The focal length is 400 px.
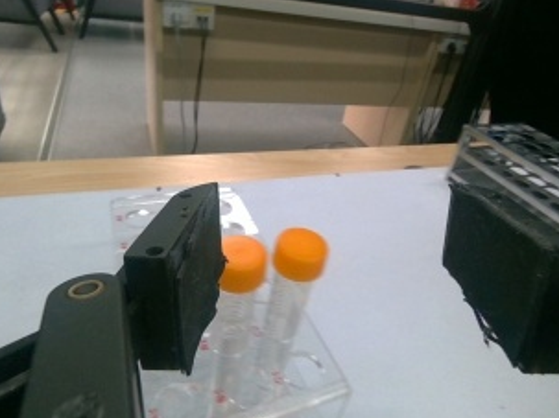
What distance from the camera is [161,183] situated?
0.432m

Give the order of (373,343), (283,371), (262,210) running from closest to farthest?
(283,371)
(373,343)
(262,210)

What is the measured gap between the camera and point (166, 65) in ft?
4.748

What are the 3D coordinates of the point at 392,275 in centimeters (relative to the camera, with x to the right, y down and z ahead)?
(9.5, 5.6, 33.4)

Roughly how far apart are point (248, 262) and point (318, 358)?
61mm

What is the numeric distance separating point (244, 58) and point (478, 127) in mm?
1200

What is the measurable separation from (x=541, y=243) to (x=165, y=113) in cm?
168.7

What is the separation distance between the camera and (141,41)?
3.459 m

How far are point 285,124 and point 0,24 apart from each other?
2627mm

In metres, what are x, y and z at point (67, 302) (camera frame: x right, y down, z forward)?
(-0.035, 0.015, 0.067)

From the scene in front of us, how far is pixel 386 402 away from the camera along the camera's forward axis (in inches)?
9.37

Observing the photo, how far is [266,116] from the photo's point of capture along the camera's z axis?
2.405 meters

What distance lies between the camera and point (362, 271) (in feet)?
1.093

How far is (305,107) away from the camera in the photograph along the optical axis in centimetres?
264.0

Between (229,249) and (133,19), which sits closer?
(229,249)

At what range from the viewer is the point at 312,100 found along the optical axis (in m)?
1.681

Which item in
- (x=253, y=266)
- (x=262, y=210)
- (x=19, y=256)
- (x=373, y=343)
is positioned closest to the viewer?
(x=253, y=266)

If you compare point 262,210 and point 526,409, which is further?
point 262,210

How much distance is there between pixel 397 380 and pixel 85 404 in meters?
0.241

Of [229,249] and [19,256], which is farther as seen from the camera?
[19,256]

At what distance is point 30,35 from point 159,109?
7.758 ft

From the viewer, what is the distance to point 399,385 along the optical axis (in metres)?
0.248

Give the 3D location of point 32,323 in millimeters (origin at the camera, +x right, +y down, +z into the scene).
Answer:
(-152, 70, 250)
